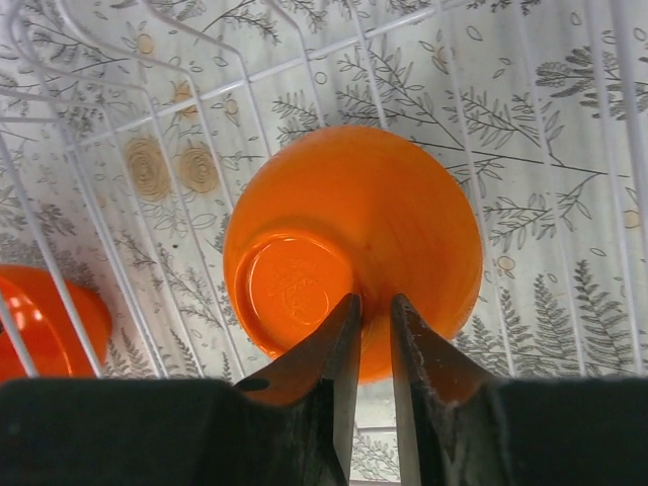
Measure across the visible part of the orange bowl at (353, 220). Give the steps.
Real size ≈ 9.8 cm
Opposite edges: (240, 320), (458, 187)
Apparent size = √((458 - 240)² + (320 - 187)²) = 255 px
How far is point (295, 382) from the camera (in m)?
0.075
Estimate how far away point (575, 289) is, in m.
0.203
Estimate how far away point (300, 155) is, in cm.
16.6
